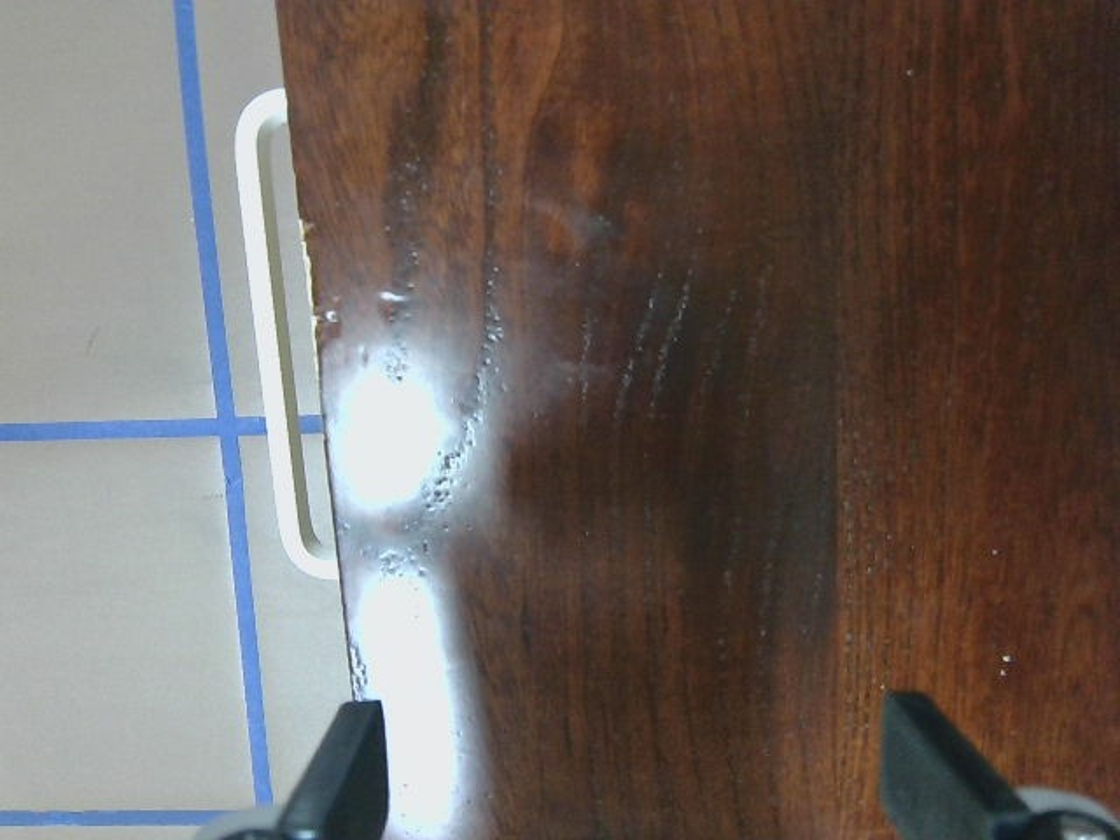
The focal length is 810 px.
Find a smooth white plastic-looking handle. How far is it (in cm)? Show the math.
Pixel: (266, 112)
Opposite edges: (256, 97), (309, 573)
Size in the image = sqrt((309 - 256)^2 + (573 - 97)^2) = 479 px
True size: about 16.2 cm
Depth = focal length * true size / size in the image = 810 * 16.2 / 479 = 27.4 cm
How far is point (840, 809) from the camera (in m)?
0.25
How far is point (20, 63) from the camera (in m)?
0.42
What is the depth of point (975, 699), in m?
0.24
